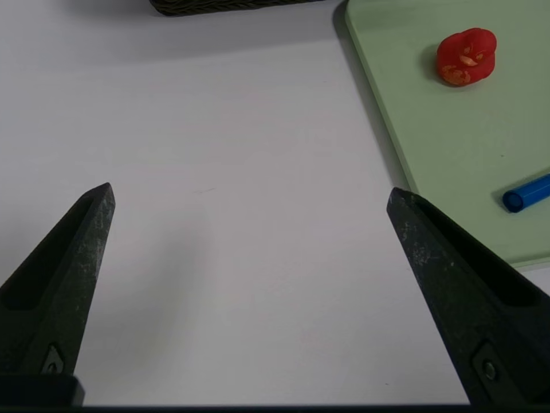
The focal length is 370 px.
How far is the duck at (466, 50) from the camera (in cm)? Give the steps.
Actual size ≈ 4.2 cm
Endpoints: (466, 30), (466, 85)
Size in the image = 85 − 30 = 55 px
Depth = focal length × actual size ÷ size in the image = 370 × 4.2 ÷ 55 = 28.3 cm
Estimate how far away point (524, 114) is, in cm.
30.6
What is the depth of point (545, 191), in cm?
26.4
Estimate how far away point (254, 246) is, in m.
0.259
